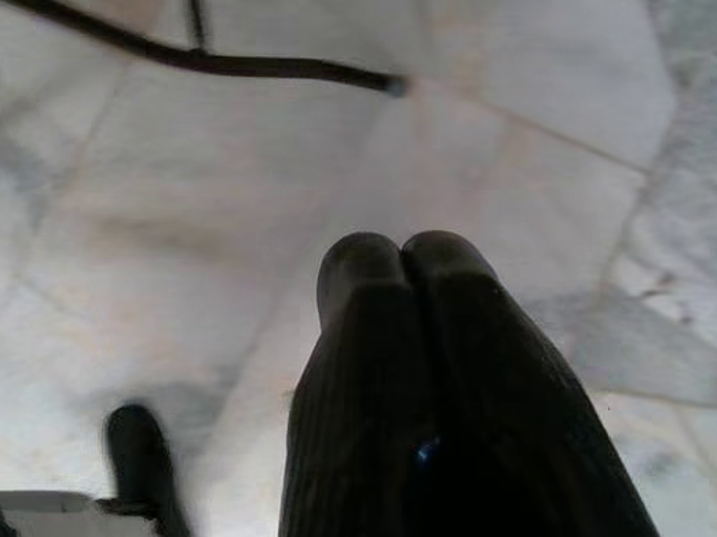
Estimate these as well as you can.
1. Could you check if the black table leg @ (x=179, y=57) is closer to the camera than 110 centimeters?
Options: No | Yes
Yes
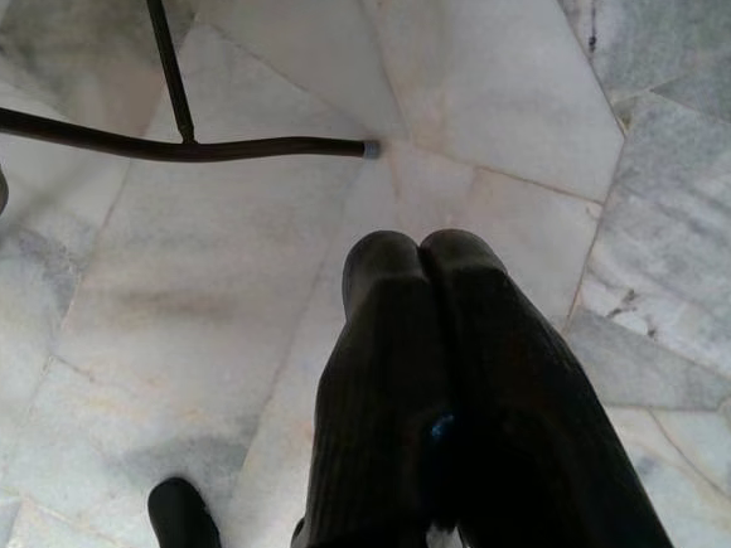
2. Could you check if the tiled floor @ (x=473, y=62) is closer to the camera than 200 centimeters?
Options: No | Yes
Yes
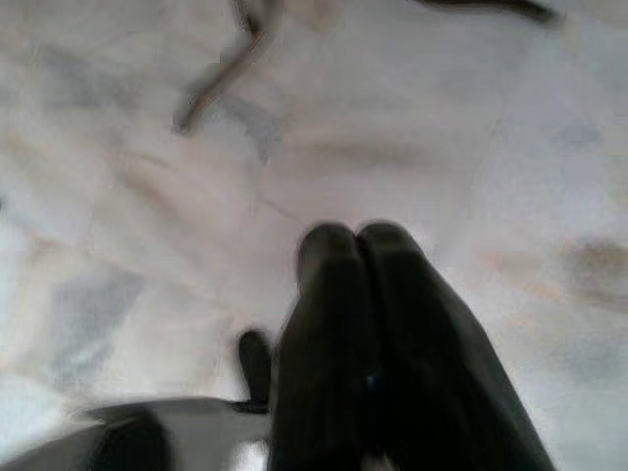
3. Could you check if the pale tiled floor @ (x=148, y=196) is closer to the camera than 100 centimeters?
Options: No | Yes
Yes
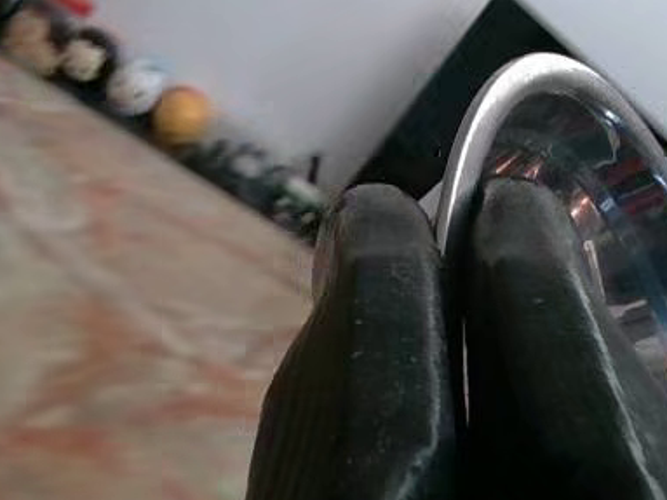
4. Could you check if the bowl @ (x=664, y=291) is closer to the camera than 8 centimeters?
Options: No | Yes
No
